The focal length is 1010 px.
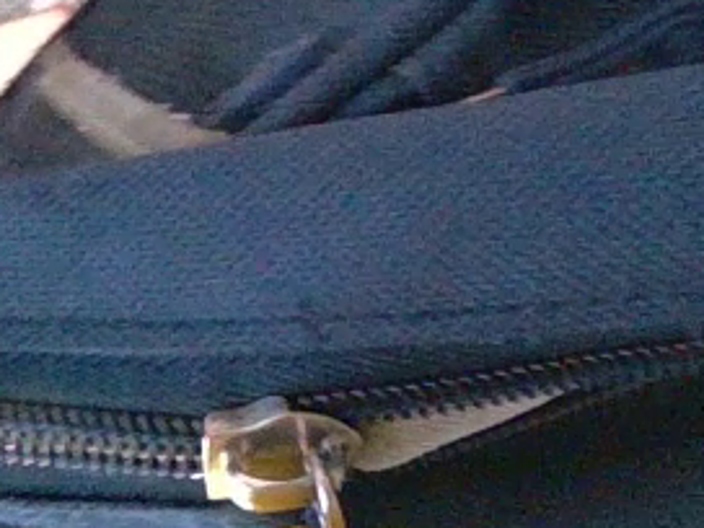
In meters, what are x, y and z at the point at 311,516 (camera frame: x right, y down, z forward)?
(-0.004, 0.022, 0.090)

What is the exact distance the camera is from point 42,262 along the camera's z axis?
8.4 centimetres

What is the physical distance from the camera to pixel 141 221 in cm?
8.3

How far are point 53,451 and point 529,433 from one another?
46 mm

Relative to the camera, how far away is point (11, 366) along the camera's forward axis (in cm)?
8.9

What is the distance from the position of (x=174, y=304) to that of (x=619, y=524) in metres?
0.057

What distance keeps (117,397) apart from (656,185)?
49 millimetres

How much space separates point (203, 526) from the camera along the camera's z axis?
0.307ft

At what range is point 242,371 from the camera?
84 mm

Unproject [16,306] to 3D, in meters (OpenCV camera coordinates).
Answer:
(-0.028, 0.003, 0.084)

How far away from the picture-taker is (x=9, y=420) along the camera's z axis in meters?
0.091

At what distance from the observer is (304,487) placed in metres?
0.087

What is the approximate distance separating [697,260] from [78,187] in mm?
51

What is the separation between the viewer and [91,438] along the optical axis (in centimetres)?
9.0

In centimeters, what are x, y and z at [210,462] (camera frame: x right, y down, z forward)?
(-1.2, 1.6, 8.5)

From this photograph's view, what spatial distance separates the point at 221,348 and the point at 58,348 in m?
0.014

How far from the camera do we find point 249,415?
8.5 centimetres
